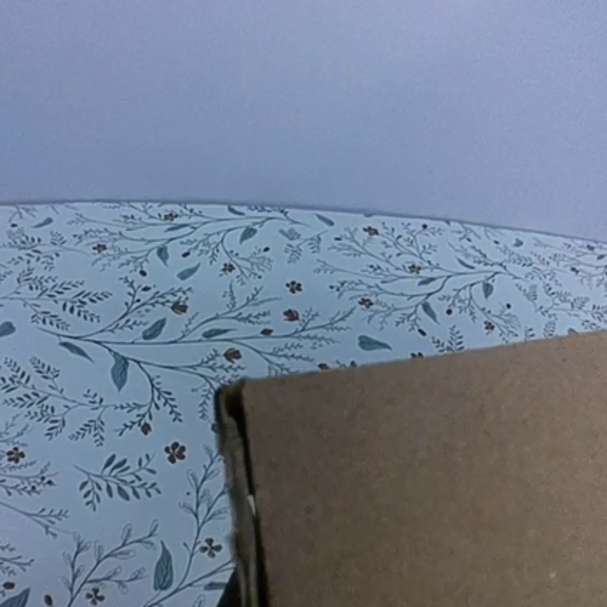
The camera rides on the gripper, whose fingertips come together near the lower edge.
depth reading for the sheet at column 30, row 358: 39 centimeters.
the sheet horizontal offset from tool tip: 22 centimeters to the left.
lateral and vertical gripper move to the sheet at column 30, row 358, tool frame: 22 centimeters to the left; 10 centimeters down.
